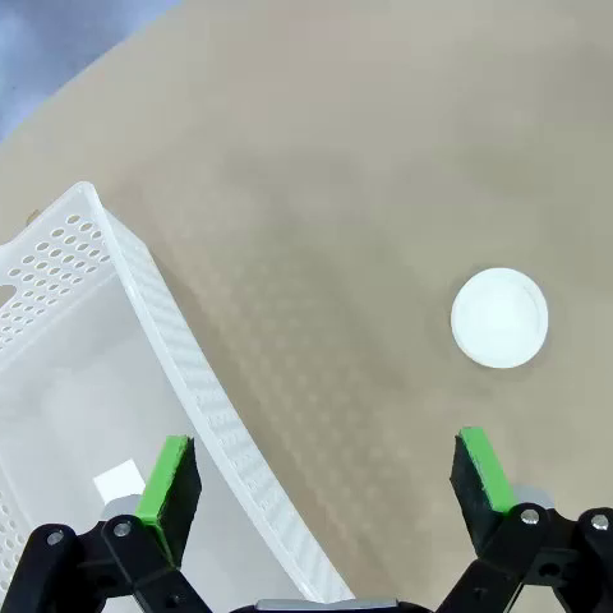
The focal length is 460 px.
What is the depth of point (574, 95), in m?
0.264
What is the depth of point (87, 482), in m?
0.258
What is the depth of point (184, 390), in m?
0.189
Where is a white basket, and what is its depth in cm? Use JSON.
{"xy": [181, 383], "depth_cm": 18.9}
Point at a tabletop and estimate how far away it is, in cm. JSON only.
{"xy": [342, 167], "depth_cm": 26.9}
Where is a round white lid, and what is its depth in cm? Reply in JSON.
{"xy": [501, 319], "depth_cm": 24.2}
